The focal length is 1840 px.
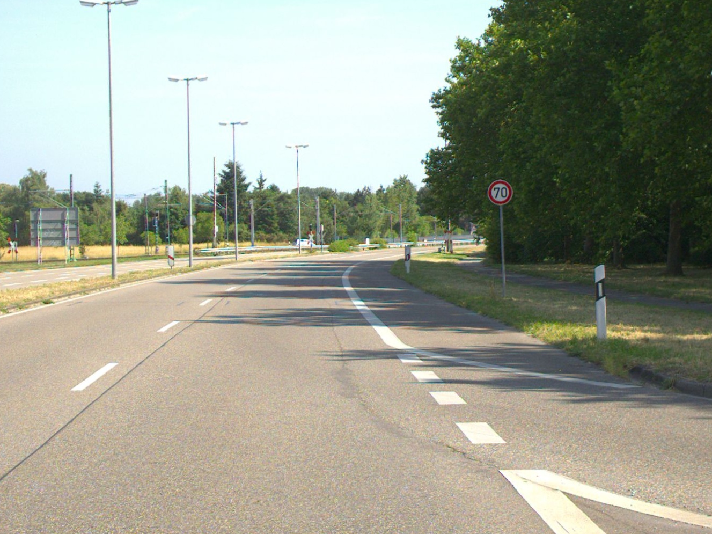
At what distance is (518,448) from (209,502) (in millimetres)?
3483

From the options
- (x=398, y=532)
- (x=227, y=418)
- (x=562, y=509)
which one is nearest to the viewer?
(x=398, y=532)

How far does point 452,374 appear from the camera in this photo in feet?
67.6

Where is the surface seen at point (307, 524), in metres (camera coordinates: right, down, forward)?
(-0.26, 1.37, 9.85)

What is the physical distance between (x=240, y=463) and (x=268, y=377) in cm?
761

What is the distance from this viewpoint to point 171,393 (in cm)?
1814

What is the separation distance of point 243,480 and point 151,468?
2.87ft

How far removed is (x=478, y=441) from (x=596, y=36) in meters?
44.1

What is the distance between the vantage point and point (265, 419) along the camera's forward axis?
15603mm

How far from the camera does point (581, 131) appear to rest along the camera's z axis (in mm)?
61831

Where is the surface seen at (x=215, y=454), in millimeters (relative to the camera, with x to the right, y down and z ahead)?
(-992, 1315, 12952)

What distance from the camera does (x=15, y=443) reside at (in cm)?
1366

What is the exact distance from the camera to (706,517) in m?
10.1

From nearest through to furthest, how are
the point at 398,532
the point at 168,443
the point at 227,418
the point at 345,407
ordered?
the point at 398,532 → the point at 168,443 → the point at 227,418 → the point at 345,407

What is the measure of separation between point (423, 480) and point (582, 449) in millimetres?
2083

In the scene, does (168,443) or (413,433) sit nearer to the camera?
(168,443)

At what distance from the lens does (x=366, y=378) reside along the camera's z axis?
2017 cm

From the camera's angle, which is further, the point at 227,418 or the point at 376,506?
the point at 227,418

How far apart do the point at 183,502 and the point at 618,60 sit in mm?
48890

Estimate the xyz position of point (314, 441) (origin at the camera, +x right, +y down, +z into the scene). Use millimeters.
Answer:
(-309, 1299, 13811)

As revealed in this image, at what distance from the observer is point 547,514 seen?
10.1 metres

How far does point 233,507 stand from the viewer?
10.3m

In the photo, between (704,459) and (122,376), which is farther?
(122,376)
